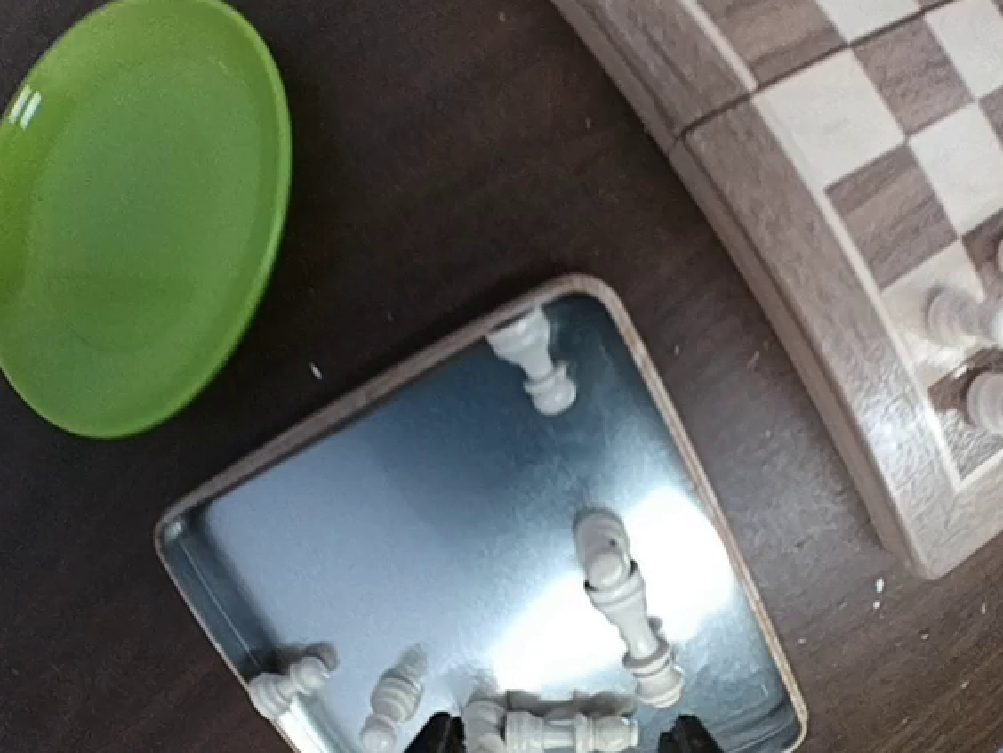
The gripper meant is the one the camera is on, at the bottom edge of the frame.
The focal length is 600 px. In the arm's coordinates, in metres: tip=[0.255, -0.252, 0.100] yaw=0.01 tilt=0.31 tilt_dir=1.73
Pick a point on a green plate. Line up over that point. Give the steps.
Green plate: at (132, 196)
Going straight down, the gripper lands at: (576, 575)
Offset right in the image ≈ -0.147 m
Offset up in the image ≈ 0.123 m
Image right, in the arm's axes = (cos(yaw), sin(yaw)) = (cos(0.01), sin(0.01)) = (1.000, 0.010)
Image up, in the arm's axes = (-sin(yaw), cos(yaw)) = (-0.010, 1.000)
Move = offset right * image right + offset up * image up = -0.147 * (1.000, 0.010) + 0.123 * (-0.010, 1.000) = (-0.148, 0.122) m
Goal = tip + move = (0.255, -0.252) + (-0.148, 0.122) = (0.107, -0.130) m
Distance to move = sqrt((-0.148)^2 + 0.122^2) = 0.192 m
Already lined up (within 0.02 m)? 0.192 >= 0.02, so no
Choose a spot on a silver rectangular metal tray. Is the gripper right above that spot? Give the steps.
Silver rectangular metal tray: at (401, 526)
Going straight down, the gripper lands at: (576, 575)
Offset right in the image ≈ -0.053 m
Offset up in the image ≈ 0.015 m
Image right, in the arm's axes = (cos(yaw), sin(yaw)) = (cos(0.01), sin(0.01)) = (1.000, 0.010)
Image up, in the arm's axes = (-sin(yaw), cos(yaw)) = (-0.010, 1.000)
Move = offset right * image right + offset up * image up = -0.053 * (1.000, 0.010) + 0.015 * (-0.010, 1.000) = (-0.053, 0.014) m
Goal = tip + move = (0.255, -0.252) + (-0.053, 0.014) = (0.202, -0.238) m
Distance to move = sqrt((-0.053)^2 + 0.014^2) = 0.055 m
Lined up (within 0.02 m)? 0.055 >= 0.02, so no
